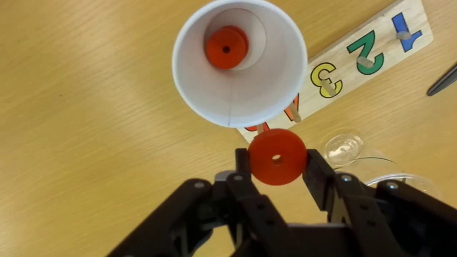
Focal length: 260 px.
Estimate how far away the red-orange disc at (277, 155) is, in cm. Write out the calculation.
True size ~ 3.5 cm
Edge pixels: (274, 128), (281, 184)
Apparent size = sqrt((281 - 274)**2 + (184 - 128)**2) = 56 px
Distance from the camera = focal length * true size / apparent size = 260 * 3.5 / 56 = 16.2 cm
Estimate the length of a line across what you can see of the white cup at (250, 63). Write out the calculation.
True size ~ 8.9 cm
Edge pixels: (172, 63), (307, 63)
Apparent size = 307 - 172 = 135 px
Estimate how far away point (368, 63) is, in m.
0.267
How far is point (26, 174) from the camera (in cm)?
36.5
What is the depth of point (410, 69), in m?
0.284
